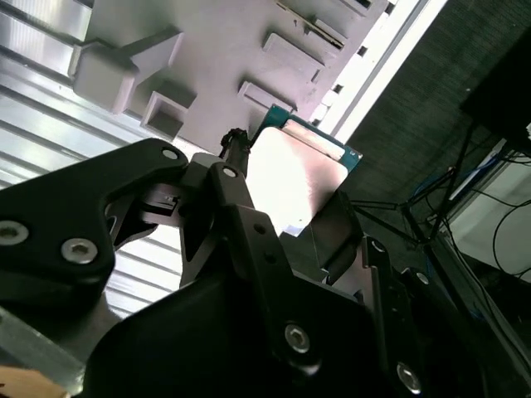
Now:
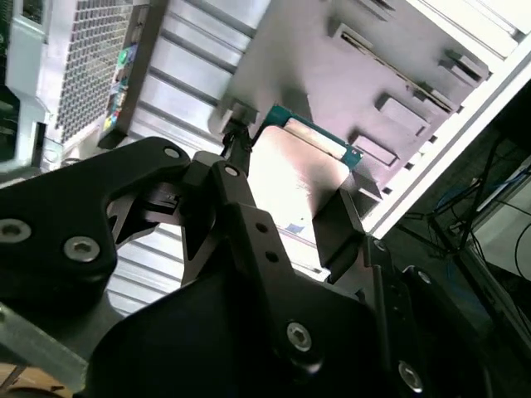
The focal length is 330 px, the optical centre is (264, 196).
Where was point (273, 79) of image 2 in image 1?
[137, 14]
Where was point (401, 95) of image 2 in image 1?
[289, 32]
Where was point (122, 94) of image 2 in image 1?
out of view
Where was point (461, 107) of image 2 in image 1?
[364, 48]
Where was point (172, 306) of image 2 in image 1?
on the gripper
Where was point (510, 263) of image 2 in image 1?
[489, 255]
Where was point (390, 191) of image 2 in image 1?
hidden
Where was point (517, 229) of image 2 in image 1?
[494, 219]
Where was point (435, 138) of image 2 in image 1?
[339, 87]
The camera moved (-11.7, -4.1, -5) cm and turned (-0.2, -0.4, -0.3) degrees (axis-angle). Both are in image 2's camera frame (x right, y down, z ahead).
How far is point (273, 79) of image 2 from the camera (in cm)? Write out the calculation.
Same point in image 1: (137, 14)
Lens distortion: small
Corrected for the turn = (137, 14) rotated by (0.2, 0.4, 0.3) degrees = (140, 12)
Disparity in x = 140 - 273 = -133 px
Pixels from centre = 140 - 264 = -124 px
Depth = (focal length · move right - pixels from centre · move ahead) / disparity = (330 · (-11.7) - (-124) · (-5)) / (-133) = (-3861 - 620) / (-133) = -4481 / (-133) = 33.7 cm
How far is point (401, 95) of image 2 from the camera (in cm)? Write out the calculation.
Same point in image 1: (289, 32)
Lens distortion: small
Corrected for the turn = (289, 32) rotated by (0.2, 0.4, 0.3) degrees = (292, 31)
Disparity in x = 292 - 401 = -109 px
Pixels from centre = 292 - 264 = 28 px
Depth = (focal length · move right - pixels from centre · move ahead) / disparity = (330 · (-11.7) - 28 · (-5)) / (-109) = (-3861 - (-140)) / (-109) = -3721 / (-109) = 34.1 cm
